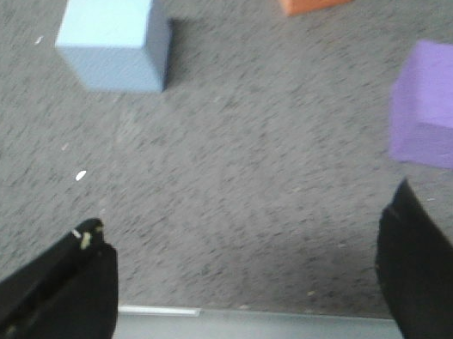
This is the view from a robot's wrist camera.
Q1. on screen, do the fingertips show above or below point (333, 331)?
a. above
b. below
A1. a

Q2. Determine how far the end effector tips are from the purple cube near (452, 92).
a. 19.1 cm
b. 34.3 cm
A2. a

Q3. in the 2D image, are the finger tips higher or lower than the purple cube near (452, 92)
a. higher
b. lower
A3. b

